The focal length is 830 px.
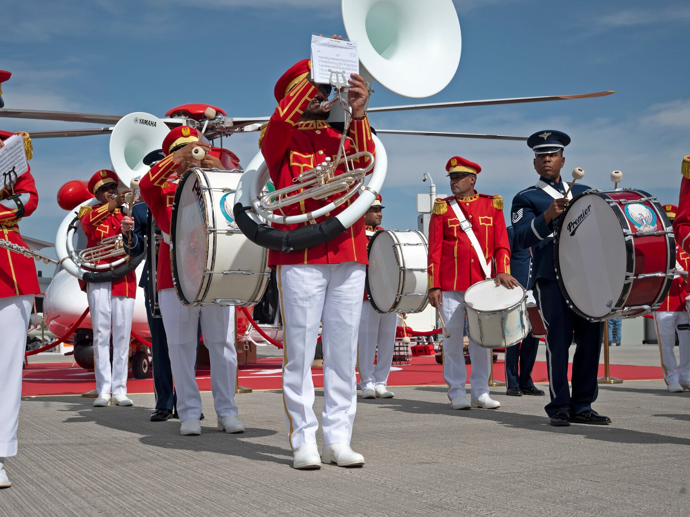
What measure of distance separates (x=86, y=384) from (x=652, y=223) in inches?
319

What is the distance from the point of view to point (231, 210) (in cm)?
537

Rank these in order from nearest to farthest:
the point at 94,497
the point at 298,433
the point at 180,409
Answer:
the point at 94,497 → the point at 298,433 → the point at 180,409

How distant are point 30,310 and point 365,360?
593cm

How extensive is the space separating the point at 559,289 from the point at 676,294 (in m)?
4.49

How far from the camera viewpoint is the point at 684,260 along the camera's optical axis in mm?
11203

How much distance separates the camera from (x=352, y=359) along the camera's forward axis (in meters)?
4.69

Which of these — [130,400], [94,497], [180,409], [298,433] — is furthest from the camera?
[130,400]

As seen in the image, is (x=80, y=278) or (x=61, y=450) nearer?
(x=61, y=450)

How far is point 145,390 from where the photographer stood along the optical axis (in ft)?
32.9

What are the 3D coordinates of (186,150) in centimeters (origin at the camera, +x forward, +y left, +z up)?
(568, 108, 74)

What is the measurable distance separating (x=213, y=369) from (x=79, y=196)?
185 inches

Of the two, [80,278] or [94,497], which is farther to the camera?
[80,278]

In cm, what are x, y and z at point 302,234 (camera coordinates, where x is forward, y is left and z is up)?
(442, 23, 13)

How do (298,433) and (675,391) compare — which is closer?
(298,433)

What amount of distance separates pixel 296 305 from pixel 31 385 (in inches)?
305

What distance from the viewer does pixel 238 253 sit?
5.33 metres

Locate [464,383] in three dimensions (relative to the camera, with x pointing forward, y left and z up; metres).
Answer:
(7.82, -1.12, -1.17)

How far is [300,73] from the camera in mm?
4639

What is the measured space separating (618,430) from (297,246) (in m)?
2.97

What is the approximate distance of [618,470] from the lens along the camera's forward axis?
168 inches

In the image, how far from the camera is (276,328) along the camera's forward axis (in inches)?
580

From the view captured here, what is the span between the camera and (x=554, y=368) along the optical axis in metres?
6.57
